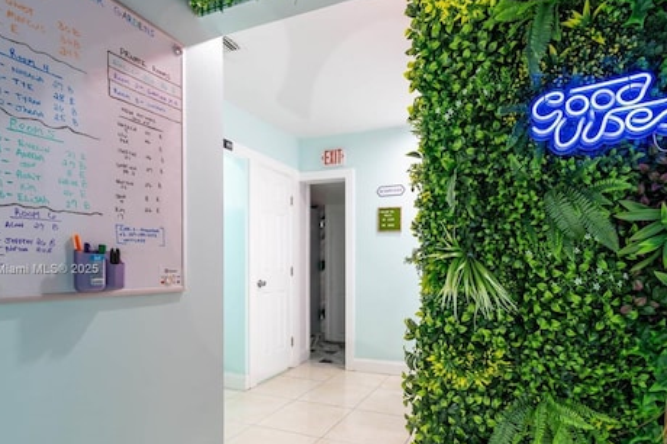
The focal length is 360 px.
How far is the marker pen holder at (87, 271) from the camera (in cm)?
115.2
